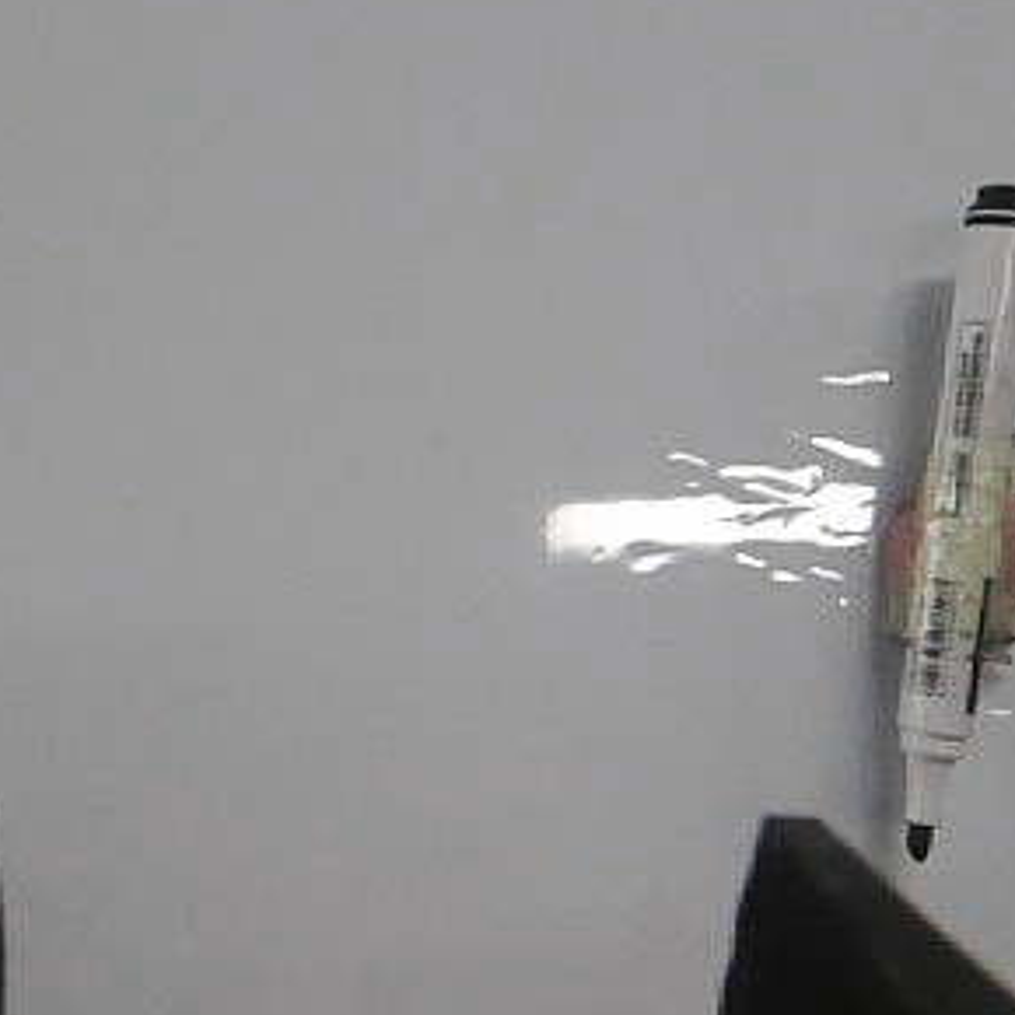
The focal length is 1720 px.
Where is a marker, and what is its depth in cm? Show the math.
Position in the image: (953, 607)
Opposite edges: (929, 853), (1008, 186)
Span in the image = √((1008 − 929)² + (853 − 186)²) = 672 px
Physical span ≈ 13.7 cm
Distance from the camera = focal length × physical span ÷ span in the image = 1720 × 13.7 ÷ 672 = 35.1 cm
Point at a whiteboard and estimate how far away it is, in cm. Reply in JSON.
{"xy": [162, 267], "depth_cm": 38.7}
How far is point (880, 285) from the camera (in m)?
0.378
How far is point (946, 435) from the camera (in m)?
0.353
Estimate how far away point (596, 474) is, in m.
0.377
